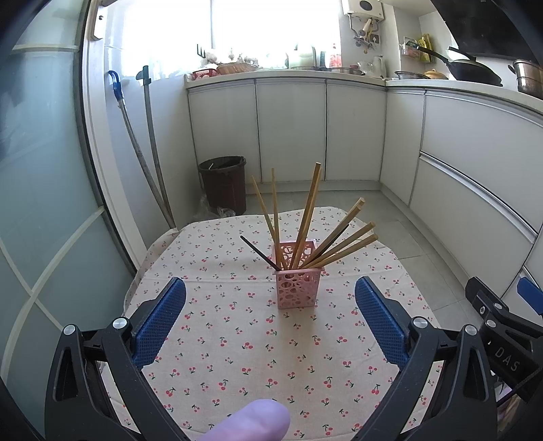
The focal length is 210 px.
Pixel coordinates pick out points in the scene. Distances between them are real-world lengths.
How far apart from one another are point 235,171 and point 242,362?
879 millimetres

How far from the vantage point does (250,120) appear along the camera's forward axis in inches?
43.24

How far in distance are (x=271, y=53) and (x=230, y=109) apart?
82.0 cm

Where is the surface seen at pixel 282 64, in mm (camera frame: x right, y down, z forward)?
(91, -1288, 1360)

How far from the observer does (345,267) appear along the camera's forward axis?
16.82 inches

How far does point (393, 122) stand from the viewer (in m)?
0.998

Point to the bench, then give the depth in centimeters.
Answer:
[237, 356], 27.5 centimeters

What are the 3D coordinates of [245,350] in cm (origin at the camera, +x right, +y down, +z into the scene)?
(-4.0, 20.4, 28.4)

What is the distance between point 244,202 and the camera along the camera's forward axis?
116.7cm

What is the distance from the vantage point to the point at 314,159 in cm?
123.5

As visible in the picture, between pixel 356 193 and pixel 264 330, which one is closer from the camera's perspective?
pixel 264 330

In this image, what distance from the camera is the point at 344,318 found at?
324mm

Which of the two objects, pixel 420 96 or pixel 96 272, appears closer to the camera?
pixel 96 272

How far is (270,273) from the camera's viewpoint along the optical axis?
16.96 inches

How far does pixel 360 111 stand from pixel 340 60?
27.76 inches

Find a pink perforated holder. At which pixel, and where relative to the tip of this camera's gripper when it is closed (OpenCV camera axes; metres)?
(298, 288), offset (0.044, 0.072, 0.190)

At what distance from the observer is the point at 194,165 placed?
1.186 meters

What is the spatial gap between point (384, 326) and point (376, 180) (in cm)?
145.2

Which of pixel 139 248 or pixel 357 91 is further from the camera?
pixel 357 91
